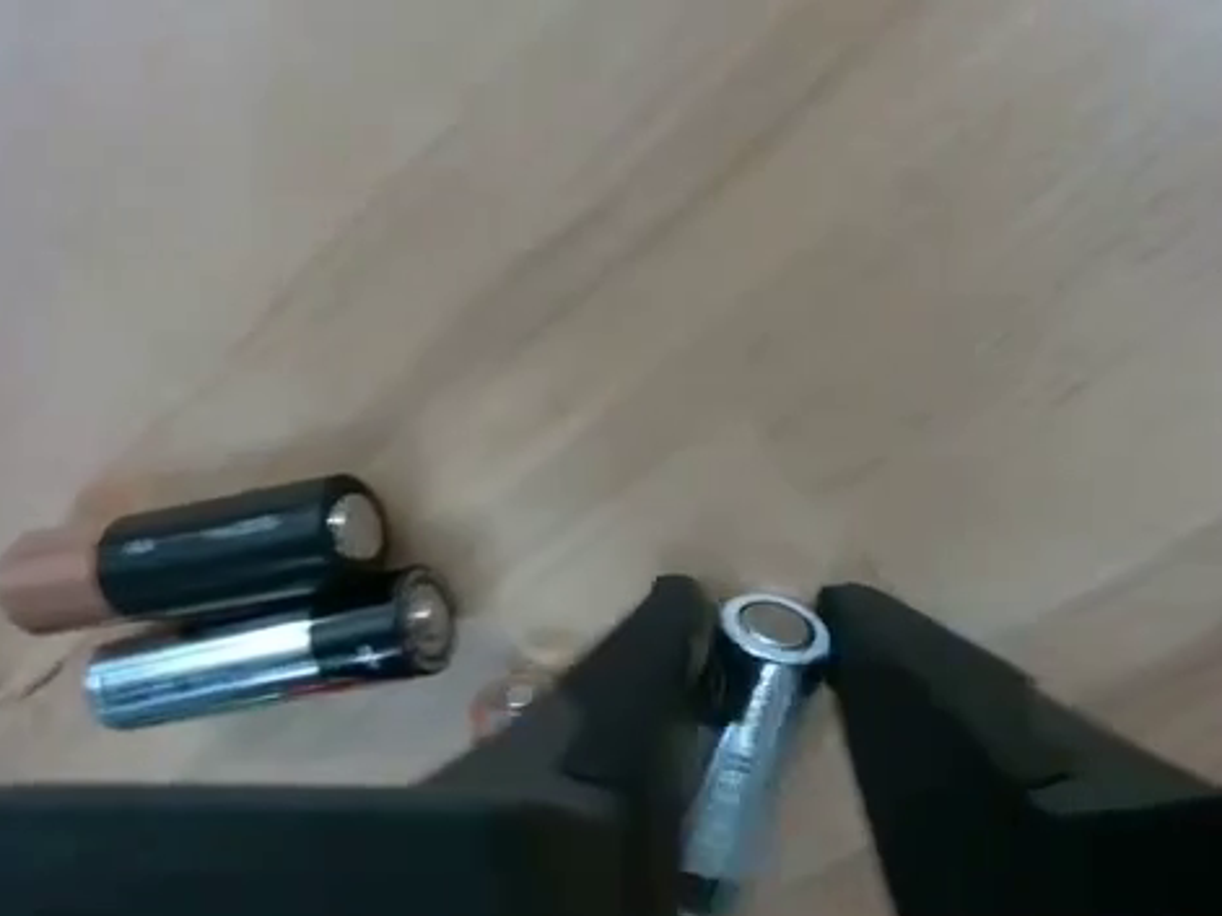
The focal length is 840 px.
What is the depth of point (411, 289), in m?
0.094
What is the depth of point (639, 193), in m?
0.087
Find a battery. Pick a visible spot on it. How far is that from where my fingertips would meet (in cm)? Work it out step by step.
Where the fingertips would meet: pixel (781, 620), depth ≈ 11.0 cm
Battery: pixel (372, 634), depth ≈ 10.2 cm
Ahead = object depth - fingertip depth = 10.2 - 11.0 = -0.8 cm
Right of the fingertips ≈ -5.0 cm
Down from the fingertips ≈ 0.1 cm
Total distance = sqrt(ahead^2 + right^2 + down^2) = sqrt((-0.8)^2 + (-5.0)^2 + 0.1^2) = 5.1 cm
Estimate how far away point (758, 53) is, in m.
0.081
